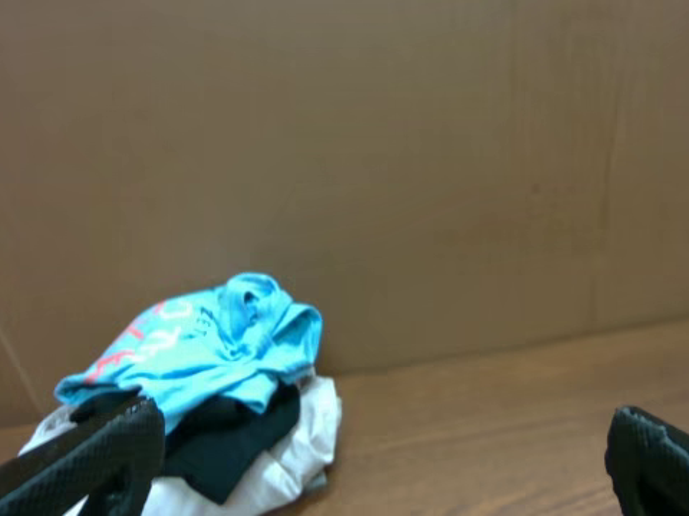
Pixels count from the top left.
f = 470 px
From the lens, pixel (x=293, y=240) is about 597 mm away.
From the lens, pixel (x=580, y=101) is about 535 mm away.
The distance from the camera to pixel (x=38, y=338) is 649 mm.
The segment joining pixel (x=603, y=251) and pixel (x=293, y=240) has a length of 425 mm.
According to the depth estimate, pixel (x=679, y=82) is 530 mm from the camera.
